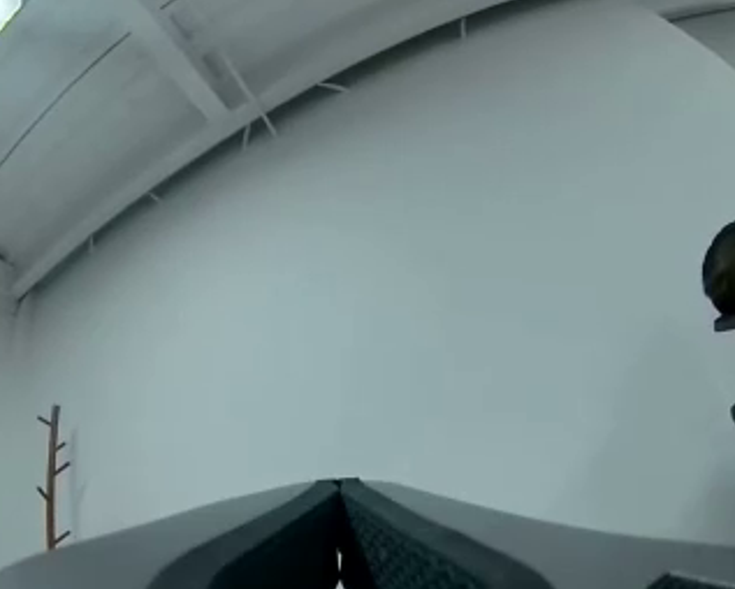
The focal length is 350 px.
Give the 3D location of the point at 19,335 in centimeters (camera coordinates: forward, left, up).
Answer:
(171.0, 234.3, -25.6)

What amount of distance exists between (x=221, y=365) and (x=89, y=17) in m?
1.604

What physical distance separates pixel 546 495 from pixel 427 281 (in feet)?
2.192

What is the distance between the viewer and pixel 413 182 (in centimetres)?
124.4

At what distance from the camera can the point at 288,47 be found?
4.787 ft

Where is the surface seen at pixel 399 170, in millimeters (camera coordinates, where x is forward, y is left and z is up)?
(1285, -126, 468)

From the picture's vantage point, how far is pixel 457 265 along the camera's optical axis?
1063 millimetres

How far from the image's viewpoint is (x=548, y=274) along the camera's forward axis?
37.87 inches

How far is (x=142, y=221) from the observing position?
5.688 feet

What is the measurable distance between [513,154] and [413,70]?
72.9 centimetres

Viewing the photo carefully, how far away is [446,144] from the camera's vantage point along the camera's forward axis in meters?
1.271

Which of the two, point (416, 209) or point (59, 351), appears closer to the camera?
point (416, 209)

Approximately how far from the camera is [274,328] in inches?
46.36

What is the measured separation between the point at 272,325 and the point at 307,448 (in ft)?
1.441

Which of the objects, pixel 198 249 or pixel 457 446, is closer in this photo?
pixel 457 446

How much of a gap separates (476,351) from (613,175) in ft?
2.465

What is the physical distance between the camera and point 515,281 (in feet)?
3.234

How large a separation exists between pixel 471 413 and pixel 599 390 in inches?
13.08

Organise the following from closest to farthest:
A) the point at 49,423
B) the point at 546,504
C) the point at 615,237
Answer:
the point at 546,504
the point at 615,237
the point at 49,423

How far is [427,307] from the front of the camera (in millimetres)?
1040

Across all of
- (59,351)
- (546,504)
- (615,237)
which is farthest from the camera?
(59,351)

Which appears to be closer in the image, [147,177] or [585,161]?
[585,161]

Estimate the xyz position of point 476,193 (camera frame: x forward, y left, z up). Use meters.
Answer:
(1.146, -0.369, 0.340)
